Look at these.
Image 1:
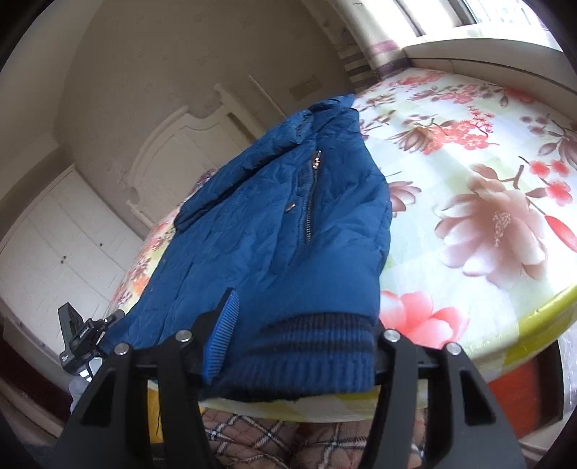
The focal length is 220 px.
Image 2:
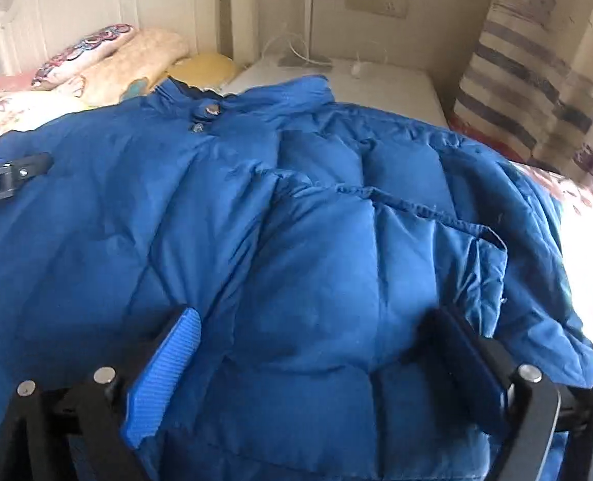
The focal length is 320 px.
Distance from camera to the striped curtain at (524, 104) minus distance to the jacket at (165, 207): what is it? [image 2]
about 33.1 cm

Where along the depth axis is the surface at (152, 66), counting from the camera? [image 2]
about 70.8 cm

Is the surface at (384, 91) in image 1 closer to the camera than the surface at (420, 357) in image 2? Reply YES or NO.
NO

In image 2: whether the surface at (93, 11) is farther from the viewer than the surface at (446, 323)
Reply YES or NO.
YES

